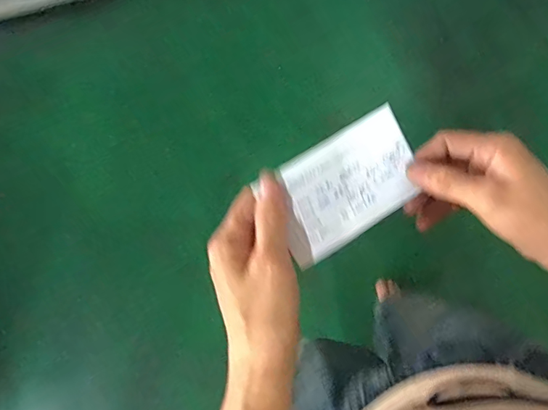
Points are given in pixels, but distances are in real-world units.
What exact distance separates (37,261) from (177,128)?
2.266 ft

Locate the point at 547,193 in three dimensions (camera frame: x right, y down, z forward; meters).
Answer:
(0.166, -0.007, 0.265)

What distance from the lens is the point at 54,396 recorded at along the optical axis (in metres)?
1.35

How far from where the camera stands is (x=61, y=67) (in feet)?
6.02

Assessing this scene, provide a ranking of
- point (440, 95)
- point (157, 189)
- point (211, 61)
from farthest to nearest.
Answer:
point (211, 61)
point (157, 189)
point (440, 95)

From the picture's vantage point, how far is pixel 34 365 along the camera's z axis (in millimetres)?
1363

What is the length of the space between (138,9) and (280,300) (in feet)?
5.86

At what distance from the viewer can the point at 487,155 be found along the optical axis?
28.7 centimetres

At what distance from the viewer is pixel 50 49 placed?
1801 millimetres

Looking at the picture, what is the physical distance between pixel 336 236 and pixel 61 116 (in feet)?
5.97

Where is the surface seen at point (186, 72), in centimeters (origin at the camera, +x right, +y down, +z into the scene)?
(-34.2, -54.0, 193.2)

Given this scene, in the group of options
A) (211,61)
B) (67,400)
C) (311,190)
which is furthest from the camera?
(211,61)

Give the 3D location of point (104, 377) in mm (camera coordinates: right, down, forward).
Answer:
(-465, 483, 1424)

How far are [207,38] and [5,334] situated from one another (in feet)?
3.92

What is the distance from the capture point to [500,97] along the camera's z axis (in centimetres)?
140.9

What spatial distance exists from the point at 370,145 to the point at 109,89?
5.898 feet

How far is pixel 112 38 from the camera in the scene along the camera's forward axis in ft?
6.03

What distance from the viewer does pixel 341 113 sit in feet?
5.26

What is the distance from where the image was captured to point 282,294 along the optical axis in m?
0.28

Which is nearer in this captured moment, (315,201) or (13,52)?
(315,201)

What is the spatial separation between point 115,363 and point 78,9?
48.28 inches

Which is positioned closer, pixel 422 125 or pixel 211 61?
pixel 422 125
